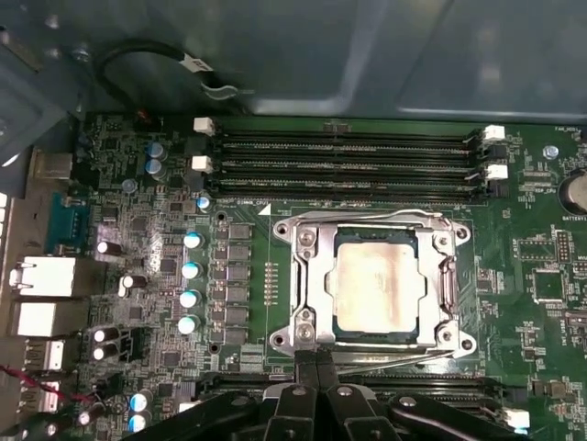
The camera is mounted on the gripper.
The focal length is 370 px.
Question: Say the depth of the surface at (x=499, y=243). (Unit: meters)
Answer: 0.190 m

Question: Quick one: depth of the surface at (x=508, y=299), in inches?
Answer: 7.3 in

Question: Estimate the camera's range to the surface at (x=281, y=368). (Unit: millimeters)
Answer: 178 mm

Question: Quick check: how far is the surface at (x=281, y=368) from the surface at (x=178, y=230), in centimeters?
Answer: 8.7 cm

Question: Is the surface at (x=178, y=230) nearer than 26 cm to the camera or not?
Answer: Yep

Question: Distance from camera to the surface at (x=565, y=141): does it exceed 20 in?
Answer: Nope

